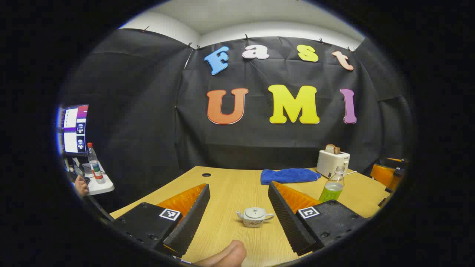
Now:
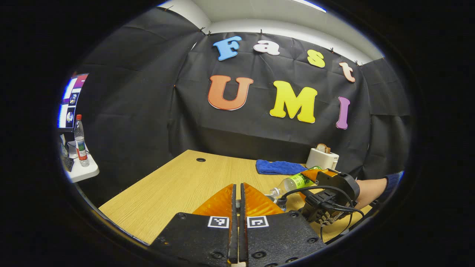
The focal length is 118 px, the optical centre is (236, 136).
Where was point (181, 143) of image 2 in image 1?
[190, 161]
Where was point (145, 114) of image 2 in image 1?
[152, 136]
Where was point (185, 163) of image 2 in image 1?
[191, 179]
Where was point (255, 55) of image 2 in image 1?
[245, 63]
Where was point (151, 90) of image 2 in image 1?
[153, 114]
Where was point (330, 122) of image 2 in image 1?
[336, 118]
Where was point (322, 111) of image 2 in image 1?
[325, 108]
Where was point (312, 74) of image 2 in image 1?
[307, 70]
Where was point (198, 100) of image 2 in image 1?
[199, 118]
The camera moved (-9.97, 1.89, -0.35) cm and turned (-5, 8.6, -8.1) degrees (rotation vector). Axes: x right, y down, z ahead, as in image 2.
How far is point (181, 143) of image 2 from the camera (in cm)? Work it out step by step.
In image 1: (190, 161)
Lens distortion: too large to triangulate
Depth by eye ~ 81.2 cm
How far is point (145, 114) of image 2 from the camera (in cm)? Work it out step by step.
In image 1: (152, 136)
Lens distortion: too large to triangulate
Depth by eye ~ 59.2 cm
